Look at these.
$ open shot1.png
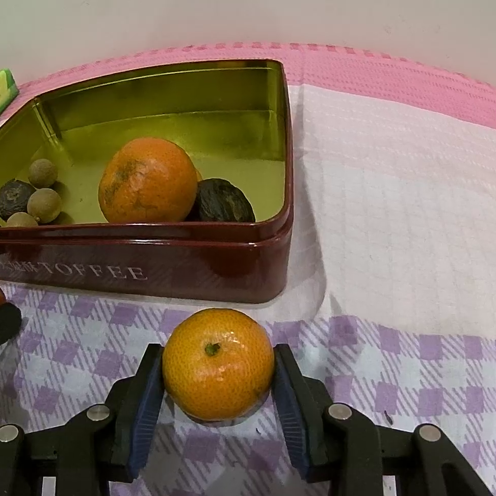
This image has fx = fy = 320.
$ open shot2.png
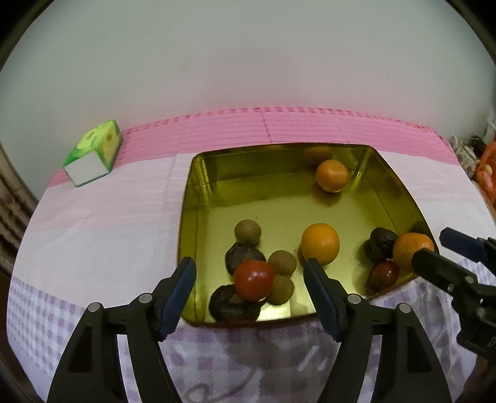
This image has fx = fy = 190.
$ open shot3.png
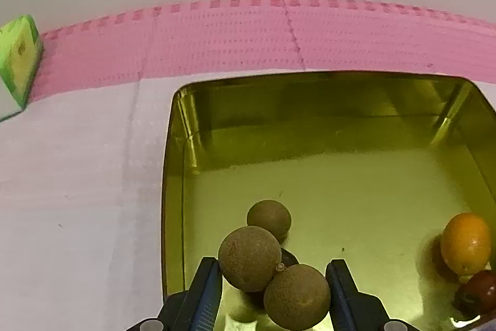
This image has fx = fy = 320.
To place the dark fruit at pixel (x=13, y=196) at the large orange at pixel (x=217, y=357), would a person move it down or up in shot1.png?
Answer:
Down.
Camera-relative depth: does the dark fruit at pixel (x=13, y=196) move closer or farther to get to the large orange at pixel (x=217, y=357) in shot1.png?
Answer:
Closer.
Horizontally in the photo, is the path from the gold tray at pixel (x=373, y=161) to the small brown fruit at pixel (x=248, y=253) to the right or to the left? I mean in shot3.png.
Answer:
Left.
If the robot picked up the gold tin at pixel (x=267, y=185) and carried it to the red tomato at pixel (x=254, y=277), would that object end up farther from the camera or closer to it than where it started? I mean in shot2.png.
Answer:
Closer.
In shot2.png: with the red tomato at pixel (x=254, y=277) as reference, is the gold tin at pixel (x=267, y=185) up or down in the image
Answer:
Up.
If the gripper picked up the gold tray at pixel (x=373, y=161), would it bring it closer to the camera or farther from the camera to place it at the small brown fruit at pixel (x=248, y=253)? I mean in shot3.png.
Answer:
Closer.
